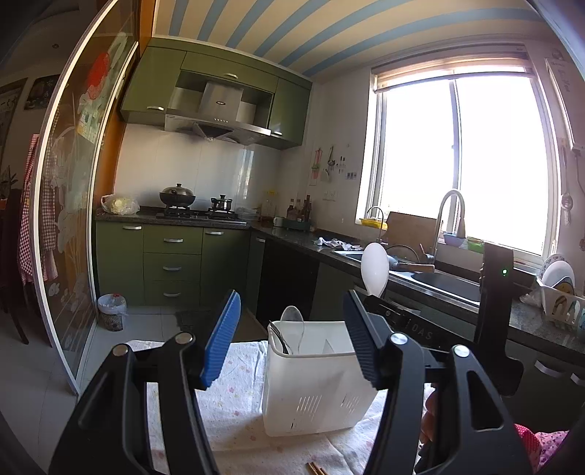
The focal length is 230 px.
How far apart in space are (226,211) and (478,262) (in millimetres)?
1929

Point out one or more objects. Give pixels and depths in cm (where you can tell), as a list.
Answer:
- paddle (375, 268)
- white slotted utensil holder (314, 384): 18.8 cm
- glass sliding door (70, 219)
- clear spoon (294, 322)
- fork (280, 338): 21.4 cm
- floral tablecloth (234, 402): 25.7 cm

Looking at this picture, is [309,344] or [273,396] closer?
[273,396]

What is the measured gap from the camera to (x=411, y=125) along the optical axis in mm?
1320

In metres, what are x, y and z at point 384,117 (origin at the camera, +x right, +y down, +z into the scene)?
(0.760, -0.988, 1.510)

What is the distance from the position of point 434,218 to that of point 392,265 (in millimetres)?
448

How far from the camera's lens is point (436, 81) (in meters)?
1.052

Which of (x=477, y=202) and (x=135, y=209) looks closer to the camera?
(x=477, y=202)

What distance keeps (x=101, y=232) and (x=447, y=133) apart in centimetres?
246.3

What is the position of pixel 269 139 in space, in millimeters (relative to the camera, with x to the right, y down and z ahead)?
(-210, -985, 2069)

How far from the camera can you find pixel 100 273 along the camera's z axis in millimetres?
1226

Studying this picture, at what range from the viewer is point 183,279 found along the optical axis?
5.305 feet

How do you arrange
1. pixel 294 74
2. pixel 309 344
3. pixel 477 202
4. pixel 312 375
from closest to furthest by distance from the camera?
pixel 312 375 < pixel 309 344 < pixel 477 202 < pixel 294 74

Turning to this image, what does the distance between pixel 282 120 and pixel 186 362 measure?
2.224m

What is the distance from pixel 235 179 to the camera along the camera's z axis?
2238mm

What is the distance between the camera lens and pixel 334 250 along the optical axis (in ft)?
3.941

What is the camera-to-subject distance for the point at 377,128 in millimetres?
1560

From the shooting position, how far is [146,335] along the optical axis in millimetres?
1248
